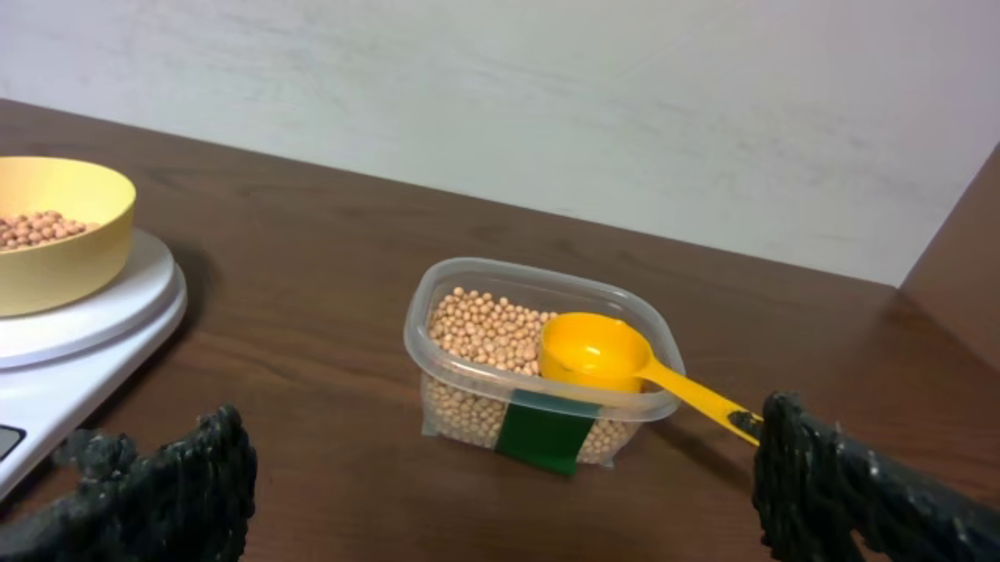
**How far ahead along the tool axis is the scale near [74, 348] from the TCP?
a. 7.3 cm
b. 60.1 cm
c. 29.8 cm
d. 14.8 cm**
d. 14.8 cm

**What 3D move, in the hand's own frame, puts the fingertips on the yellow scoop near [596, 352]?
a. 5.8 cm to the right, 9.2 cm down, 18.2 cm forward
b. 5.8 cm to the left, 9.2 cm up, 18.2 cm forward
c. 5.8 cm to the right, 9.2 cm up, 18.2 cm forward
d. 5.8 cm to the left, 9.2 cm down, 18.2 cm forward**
a. 5.8 cm to the right, 9.2 cm down, 18.2 cm forward

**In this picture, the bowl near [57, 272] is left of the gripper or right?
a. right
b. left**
b. left

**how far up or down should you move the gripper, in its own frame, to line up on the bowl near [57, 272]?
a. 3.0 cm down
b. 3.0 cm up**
a. 3.0 cm down

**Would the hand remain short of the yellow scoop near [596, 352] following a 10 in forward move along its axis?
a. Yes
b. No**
b. No

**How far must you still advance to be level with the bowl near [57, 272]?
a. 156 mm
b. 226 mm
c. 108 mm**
a. 156 mm

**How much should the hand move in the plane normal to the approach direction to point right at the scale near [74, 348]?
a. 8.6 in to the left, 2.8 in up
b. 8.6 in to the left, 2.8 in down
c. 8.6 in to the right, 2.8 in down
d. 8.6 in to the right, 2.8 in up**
b. 8.6 in to the left, 2.8 in down

